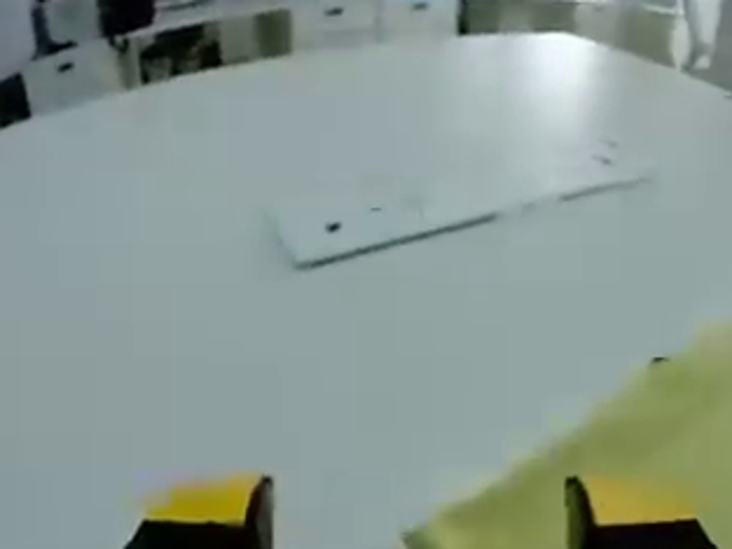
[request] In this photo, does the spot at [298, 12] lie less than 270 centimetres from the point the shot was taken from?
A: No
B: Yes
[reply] B
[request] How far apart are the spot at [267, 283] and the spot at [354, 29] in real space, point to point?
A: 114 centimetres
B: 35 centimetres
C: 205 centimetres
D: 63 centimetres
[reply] C
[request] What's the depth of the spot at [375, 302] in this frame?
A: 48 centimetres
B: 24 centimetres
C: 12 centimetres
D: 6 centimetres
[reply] B
